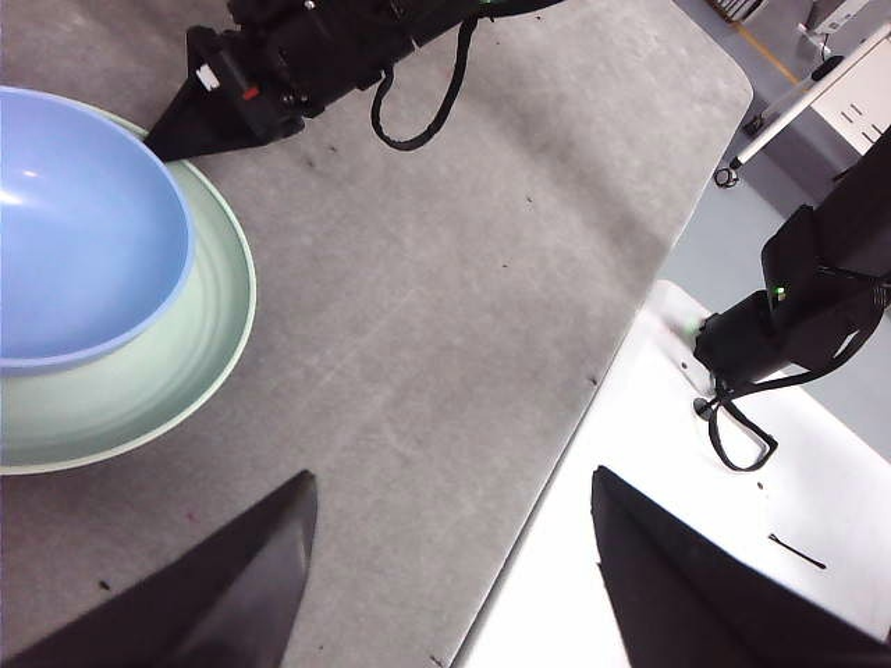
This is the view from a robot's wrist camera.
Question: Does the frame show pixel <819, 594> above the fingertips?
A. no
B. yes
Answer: A

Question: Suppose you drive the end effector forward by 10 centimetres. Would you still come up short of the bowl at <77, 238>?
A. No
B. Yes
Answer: B

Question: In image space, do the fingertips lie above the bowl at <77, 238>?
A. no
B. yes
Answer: A

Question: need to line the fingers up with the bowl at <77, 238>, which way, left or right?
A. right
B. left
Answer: B

